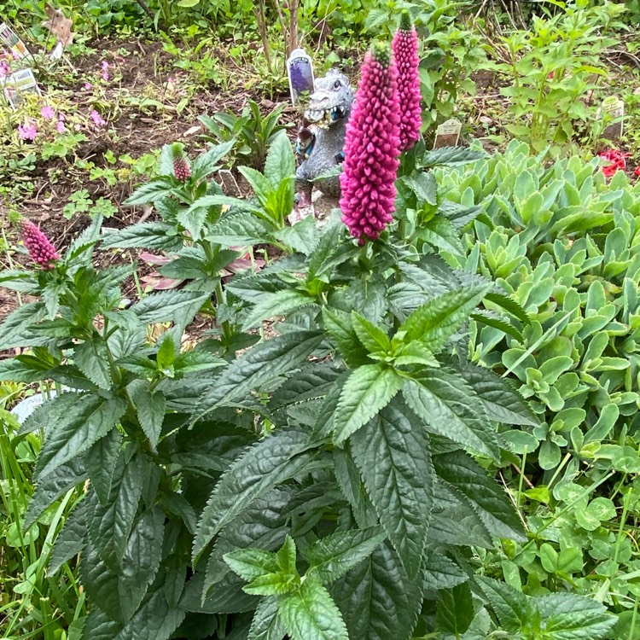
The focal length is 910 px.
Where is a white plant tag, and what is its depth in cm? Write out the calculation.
Location: (299, 74)
Opposite edges: (297, 103), (300, 49)
Size in the image = √((300 − 297)² + (103 − 49)²) = 54 px
Actual size ≈ 8.6 cm
Depth = focal length × actual size / size in the image = 910 × 8.6 / 54 = 144.9 cm
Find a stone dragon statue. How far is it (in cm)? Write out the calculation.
Location: (323, 136)
Opposite edges: (308, 206), (335, 69)
Size in the image = √((335 − 308)² + (206 − 69)²) = 140 px
Actual size ≈ 19.8 cm
Depth = focal length × actual size / size in the image = 910 × 19.8 / 140 = 128.7 cm
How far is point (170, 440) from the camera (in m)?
0.822
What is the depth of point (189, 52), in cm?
174.1
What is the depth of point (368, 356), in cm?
71.2
